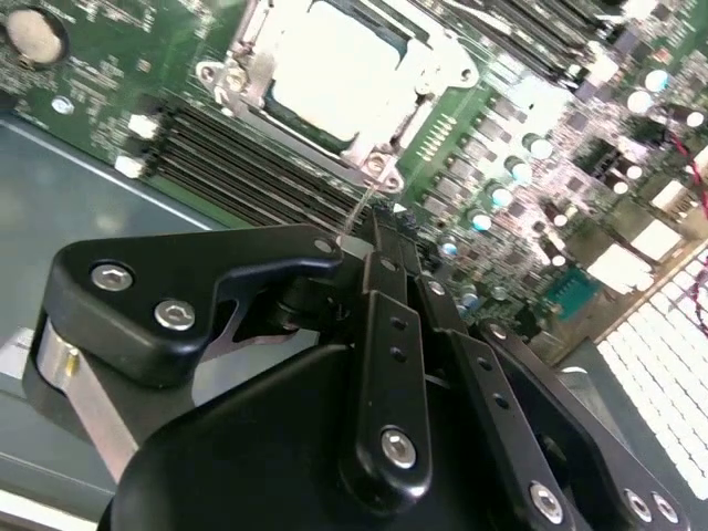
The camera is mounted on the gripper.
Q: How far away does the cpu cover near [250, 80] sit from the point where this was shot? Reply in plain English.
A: Looking through the camera, the cpu cover near [250, 80] is about 7.1 inches away.
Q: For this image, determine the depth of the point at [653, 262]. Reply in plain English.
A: The distance from the camera to the point at [653, 262] is 7.5 inches.
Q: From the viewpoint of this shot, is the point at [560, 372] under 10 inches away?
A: Yes.
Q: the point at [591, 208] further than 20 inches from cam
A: No.
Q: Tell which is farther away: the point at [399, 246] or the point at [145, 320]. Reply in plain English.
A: Comparing the point at [145, 320] and the point at [399, 246], the more distant object is the point at [399, 246].
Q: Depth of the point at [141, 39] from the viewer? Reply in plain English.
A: The estimated depth of the point at [141, 39] from the camera is 7.1 inches.
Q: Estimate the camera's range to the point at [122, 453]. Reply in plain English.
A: As far as I can tell, the point at [122, 453] is 2.5 inches from the camera.
